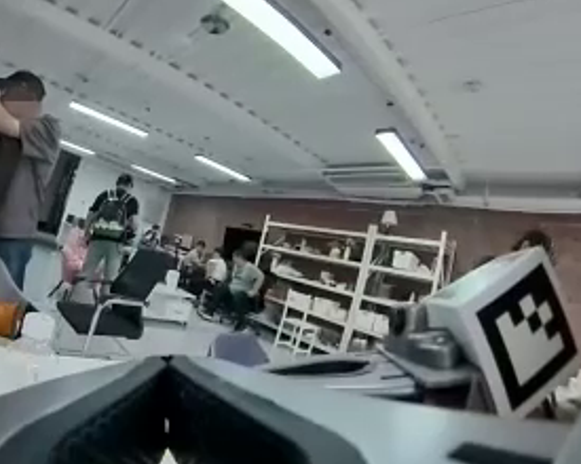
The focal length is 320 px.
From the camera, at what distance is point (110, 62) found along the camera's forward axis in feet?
9.297

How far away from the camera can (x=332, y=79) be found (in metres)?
2.954

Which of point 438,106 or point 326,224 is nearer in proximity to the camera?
point 438,106

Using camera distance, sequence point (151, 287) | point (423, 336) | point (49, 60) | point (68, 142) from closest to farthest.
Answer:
point (423, 336), point (151, 287), point (49, 60), point (68, 142)

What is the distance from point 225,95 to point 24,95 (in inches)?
107.33

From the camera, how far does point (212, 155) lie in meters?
4.979

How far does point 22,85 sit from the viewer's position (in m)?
0.994

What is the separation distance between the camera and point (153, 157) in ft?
15.884

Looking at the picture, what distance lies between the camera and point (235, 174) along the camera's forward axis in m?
5.242

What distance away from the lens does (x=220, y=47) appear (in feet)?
8.584

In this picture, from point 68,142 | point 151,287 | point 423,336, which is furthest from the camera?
point 68,142

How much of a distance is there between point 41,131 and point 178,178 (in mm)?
4150

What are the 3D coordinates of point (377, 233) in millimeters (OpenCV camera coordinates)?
(1220, 21, 4782)

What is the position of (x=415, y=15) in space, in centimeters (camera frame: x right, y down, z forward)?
(95.8, -140.9, 202.1)

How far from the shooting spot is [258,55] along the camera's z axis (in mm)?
2717

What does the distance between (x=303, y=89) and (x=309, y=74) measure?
294 millimetres

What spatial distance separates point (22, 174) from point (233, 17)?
2036 millimetres

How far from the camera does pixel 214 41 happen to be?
8.313 ft

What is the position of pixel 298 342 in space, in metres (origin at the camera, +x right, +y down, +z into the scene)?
(0.172, 1.583, 4.696)

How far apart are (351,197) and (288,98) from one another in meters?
2.220

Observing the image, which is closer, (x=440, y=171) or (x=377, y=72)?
(x=377, y=72)

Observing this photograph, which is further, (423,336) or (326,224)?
(326,224)

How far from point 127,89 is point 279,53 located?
2.140 m
